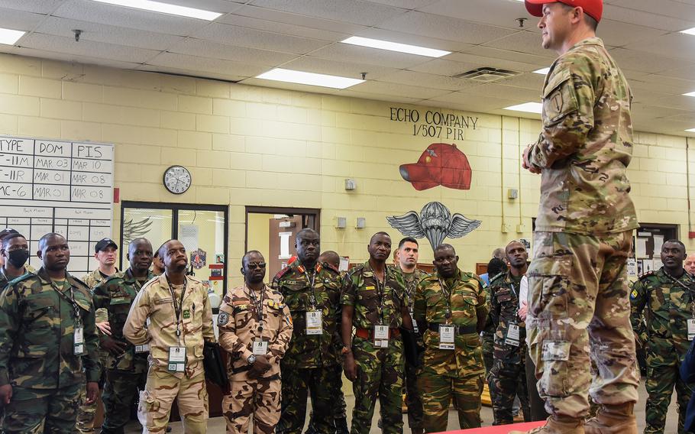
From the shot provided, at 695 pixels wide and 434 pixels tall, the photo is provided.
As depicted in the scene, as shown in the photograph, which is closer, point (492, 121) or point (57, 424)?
point (57, 424)

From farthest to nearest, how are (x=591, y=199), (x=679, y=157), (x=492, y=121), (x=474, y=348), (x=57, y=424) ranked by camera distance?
(x=679, y=157) > (x=492, y=121) > (x=474, y=348) > (x=57, y=424) > (x=591, y=199)

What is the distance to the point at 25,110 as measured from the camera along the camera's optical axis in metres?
7.48

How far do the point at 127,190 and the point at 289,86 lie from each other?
2299 millimetres

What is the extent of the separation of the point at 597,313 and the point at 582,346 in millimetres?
184

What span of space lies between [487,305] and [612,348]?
13.1 feet

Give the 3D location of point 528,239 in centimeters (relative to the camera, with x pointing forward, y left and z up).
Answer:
(1086, -262, -33)

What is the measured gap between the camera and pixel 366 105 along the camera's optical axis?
31.8 ft

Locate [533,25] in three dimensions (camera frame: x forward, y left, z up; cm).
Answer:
(675, -168, 173)

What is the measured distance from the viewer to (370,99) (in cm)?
973

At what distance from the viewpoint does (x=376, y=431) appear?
23.3ft

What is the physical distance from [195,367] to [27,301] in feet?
4.05

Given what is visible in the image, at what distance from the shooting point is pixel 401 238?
32.0 ft

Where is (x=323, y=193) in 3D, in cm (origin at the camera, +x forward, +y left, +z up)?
(930, 30, 29)

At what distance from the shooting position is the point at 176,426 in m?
7.20

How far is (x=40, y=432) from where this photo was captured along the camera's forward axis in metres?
4.84

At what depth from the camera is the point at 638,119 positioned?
11.1 m

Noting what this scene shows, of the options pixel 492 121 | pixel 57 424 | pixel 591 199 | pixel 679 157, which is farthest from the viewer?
pixel 679 157

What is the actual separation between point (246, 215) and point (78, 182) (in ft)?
6.39

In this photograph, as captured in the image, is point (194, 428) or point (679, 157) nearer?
point (194, 428)

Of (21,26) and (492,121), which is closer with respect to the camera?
(21,26)

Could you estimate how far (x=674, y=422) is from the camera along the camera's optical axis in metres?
7.54

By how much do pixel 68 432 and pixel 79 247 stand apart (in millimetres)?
3016
